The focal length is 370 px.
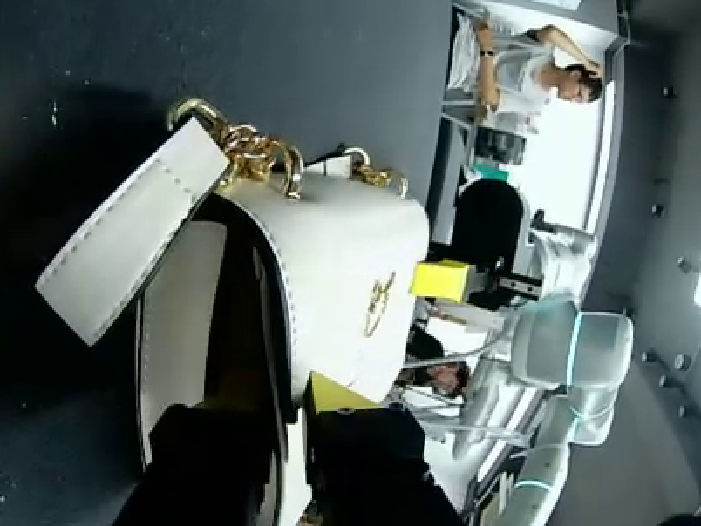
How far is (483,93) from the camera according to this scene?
60.30 inches

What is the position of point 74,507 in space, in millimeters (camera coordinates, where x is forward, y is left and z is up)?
(92, 104, -103)

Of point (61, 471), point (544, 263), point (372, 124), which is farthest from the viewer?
point (544, 263)

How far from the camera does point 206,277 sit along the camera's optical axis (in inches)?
4.11

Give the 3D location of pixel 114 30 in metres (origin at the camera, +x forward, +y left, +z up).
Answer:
(0.071, 0.062, 0.064)

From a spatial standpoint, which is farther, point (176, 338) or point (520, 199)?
point (520, 199)

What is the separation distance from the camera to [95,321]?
0.203 feet

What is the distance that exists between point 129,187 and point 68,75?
4.0cm

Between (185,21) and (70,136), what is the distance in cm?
5.6

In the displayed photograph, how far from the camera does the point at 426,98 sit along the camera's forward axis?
0.51m

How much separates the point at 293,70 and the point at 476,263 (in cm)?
23.4

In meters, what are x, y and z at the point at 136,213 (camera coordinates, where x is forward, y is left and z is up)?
(0.068, 0.045, 0.010)

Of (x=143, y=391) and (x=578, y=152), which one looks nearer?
(x=143, y=391)

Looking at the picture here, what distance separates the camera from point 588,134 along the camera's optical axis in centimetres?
369.5

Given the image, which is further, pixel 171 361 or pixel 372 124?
pixel 372 124

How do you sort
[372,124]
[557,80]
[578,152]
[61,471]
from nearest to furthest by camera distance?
[61,471]
[372,124]
[557,80]
[578,152]

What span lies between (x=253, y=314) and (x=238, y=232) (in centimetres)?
2.3

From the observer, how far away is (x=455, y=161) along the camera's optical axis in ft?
4.46

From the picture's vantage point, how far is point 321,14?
0.17 metres

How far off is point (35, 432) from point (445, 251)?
34.2 cm

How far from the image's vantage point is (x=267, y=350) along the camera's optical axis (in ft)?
0.32

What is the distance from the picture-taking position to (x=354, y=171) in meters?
0.26

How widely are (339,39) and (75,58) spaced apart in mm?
174
